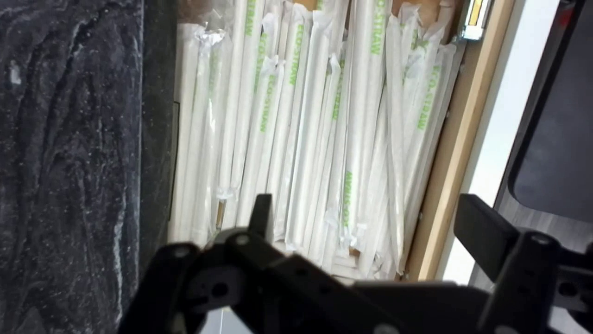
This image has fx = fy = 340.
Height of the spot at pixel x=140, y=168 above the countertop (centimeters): 0
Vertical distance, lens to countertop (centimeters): 21
